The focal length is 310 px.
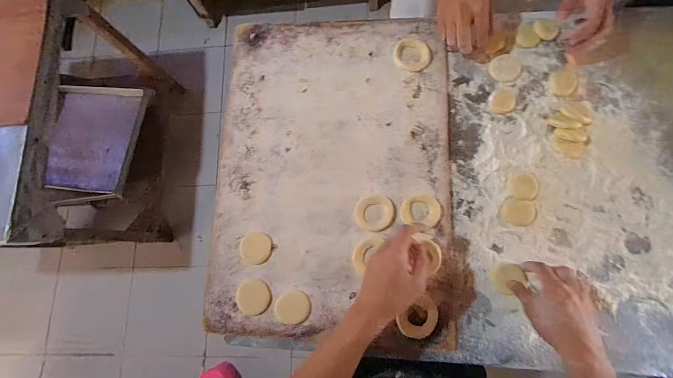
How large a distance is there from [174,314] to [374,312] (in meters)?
1.605

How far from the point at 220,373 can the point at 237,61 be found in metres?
1.290

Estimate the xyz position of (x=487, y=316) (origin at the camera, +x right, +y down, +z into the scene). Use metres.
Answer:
(0.246, 0.207, 0.497)

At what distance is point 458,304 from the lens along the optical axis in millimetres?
502

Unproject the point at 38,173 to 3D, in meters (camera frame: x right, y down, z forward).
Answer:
(-0.874, -0.045, 0.899)

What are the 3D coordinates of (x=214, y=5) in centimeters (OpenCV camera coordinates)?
(-67.6, -102.0, 170.1)

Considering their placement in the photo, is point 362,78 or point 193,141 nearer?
point 362,78

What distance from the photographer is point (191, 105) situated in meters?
1.767

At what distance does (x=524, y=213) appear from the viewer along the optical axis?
521 mm

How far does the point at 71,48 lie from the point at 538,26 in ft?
7.535

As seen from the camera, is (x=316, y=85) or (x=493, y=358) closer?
(x=493, y=358)

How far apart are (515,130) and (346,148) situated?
0.309m

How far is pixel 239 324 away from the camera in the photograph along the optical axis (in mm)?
526

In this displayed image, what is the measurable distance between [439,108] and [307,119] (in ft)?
0.809

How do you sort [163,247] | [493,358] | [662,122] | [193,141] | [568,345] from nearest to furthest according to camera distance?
1. [568,345]
2. [493,358]
3. [662,122]
4. [163,247]
5. [193,141]

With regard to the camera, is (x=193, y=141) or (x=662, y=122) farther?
(x=193, y=141)

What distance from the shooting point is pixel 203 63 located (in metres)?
1.799

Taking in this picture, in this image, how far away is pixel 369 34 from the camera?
23.95 inches

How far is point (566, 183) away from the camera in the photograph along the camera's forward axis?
1.721ft

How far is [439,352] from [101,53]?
2.496m

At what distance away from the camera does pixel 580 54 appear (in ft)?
1.818

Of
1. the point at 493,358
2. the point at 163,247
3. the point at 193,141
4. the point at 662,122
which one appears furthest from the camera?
the point at 193,141

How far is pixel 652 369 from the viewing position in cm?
46.1
